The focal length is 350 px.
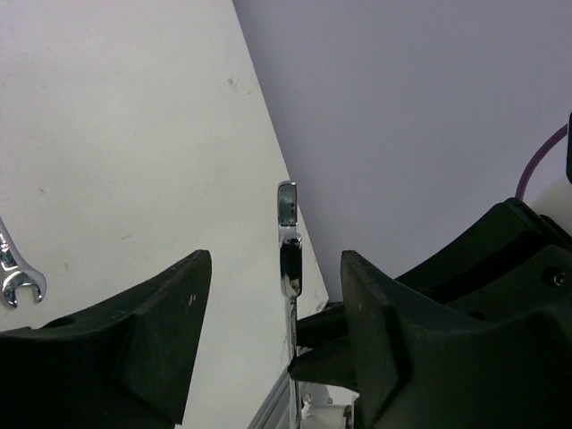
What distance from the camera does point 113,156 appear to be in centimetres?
34.2

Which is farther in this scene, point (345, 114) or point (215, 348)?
point (345, 114)

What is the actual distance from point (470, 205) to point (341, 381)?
1.817ft

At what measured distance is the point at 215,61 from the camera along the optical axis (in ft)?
1.785

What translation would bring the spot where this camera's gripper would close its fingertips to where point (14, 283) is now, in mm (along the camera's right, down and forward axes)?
(-189, 30, 97)

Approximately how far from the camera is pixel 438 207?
2.089 ft

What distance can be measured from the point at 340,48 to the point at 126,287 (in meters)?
0.542

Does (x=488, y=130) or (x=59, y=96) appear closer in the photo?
(x=59, y=96)

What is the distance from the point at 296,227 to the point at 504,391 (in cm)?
9.1

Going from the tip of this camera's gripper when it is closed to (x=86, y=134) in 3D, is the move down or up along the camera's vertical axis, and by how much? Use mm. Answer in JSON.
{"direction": "up", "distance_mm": 95}

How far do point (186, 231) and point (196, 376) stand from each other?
160 mm

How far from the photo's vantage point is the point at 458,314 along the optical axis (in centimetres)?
8.0

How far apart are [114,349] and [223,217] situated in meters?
0.417

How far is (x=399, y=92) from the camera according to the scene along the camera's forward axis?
0.612m

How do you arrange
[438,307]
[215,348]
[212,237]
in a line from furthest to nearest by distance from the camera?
[212,237] > [215,348] > [438,307]

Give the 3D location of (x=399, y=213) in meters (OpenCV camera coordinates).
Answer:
(0.211, -0.011, 0.666)

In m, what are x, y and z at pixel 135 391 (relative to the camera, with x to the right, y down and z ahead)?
(-0.033, 0.037, 0.075)

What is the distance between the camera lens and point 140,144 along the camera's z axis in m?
0.377

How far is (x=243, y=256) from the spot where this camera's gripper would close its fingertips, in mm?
357

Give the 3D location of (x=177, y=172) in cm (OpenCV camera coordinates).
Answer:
(-13.3, -5.6, 41.8)

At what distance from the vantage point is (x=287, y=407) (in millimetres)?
507

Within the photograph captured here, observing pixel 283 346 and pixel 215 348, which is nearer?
pixel 215 348

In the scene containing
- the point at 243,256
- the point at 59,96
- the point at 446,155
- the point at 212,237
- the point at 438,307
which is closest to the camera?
the point at 438,307

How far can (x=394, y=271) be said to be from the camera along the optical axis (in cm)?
69.8

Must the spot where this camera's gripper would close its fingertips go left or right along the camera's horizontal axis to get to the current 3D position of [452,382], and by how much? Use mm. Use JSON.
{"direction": "right", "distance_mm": 31}

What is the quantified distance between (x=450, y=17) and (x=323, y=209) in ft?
1.293

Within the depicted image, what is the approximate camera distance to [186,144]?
1.448 ft
